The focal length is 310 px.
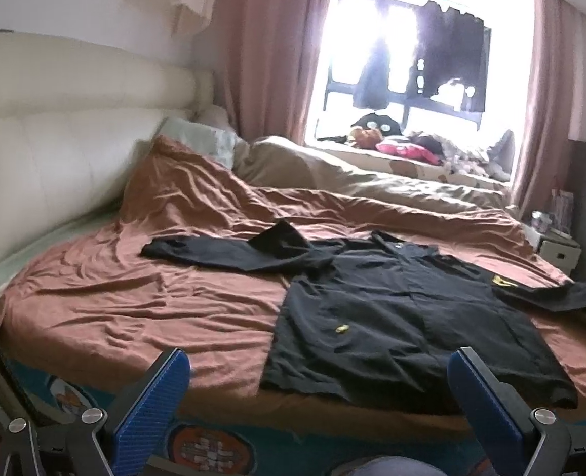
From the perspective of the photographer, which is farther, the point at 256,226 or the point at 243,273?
the point at 256,226

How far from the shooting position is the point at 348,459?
0.386 m

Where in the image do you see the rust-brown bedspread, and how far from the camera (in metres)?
(121, 306), 0.506 metres

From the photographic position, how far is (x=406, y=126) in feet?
8.213

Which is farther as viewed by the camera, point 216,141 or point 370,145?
point 370,145

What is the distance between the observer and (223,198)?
1061mm

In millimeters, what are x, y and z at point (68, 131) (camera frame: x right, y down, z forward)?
(-719, -349, 759)

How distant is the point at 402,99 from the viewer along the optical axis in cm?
243.2

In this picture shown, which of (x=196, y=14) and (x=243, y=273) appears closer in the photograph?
(x=243, y=273)

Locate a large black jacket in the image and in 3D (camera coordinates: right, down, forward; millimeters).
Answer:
[394,311], at (190, 138, 552)

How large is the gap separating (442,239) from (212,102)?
161.8 centimetres

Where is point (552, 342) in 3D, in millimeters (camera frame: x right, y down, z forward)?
(556, 217, 466)

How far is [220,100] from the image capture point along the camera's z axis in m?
1.859

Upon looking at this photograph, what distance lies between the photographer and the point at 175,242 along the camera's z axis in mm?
784

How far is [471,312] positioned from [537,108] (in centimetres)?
183.9

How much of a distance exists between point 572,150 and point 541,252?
0.915 m

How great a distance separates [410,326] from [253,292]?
31.0 centimetres

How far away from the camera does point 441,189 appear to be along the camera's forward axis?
139.6 centimetres

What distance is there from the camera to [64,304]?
1.562 ft
